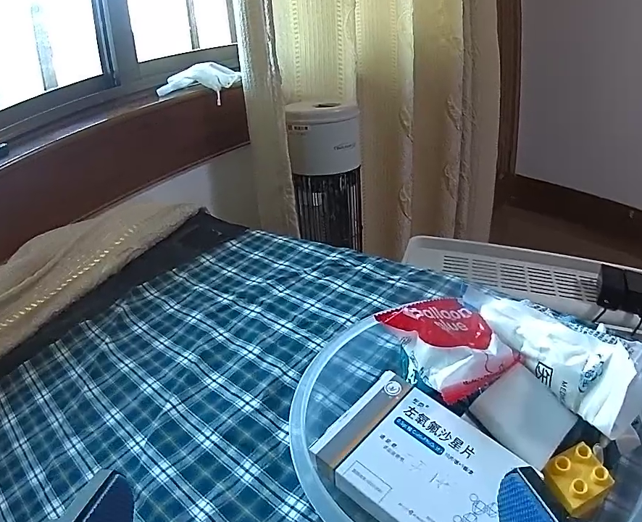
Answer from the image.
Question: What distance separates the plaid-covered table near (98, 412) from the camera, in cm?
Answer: It's about 29.7 cm away.

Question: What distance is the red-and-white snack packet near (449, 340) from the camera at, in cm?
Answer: The red-and-white snack packet near (449, 340) sits about 22.4 cm away.

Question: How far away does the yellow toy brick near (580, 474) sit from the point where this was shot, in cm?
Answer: Depth: 18.1 cm.

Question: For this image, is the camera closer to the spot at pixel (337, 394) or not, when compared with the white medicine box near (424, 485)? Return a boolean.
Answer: False

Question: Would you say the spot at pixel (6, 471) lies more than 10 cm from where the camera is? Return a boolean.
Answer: True

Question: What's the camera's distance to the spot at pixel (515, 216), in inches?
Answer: About 94.8 in from the camera.

